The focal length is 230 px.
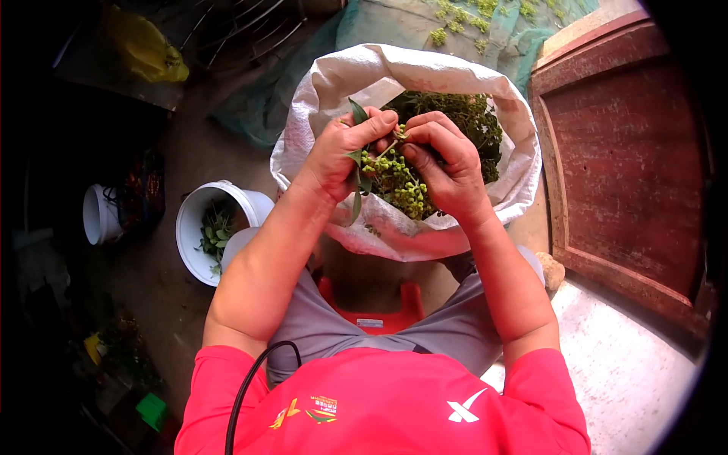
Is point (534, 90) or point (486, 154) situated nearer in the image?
point (486, 154)

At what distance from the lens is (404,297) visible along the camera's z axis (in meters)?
0.688

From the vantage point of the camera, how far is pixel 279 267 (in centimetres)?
24.0

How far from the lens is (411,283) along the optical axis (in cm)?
75.5

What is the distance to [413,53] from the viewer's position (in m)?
0.235

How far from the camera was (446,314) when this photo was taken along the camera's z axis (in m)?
0.384

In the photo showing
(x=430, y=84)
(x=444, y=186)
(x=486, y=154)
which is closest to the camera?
(x=444, y=186)

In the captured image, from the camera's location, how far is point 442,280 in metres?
0.786

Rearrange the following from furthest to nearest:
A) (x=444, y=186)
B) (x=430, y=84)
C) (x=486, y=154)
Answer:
(x=486, y=154), (x=430, y=84), (x=444, y=186)

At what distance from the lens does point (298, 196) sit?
0.230 metres

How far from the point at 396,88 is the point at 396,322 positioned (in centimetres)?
51.8

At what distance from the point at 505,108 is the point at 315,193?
31.1cm

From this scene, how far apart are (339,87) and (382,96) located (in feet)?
0.387

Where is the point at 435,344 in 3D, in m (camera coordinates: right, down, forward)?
(0.127, 0.206, 0.378)

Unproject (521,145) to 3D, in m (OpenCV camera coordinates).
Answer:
(0.237, -0.131, 0.278)

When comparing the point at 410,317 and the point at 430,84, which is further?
the point at 410,317

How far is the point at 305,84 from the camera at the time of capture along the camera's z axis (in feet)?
0.801

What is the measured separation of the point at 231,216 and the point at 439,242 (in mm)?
523

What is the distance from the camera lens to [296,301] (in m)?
0.332

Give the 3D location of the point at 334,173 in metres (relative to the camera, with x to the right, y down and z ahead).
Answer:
(-0.031, -0.058, 0.225)

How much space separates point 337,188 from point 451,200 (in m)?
0.121

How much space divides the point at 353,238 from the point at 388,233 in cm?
5.4
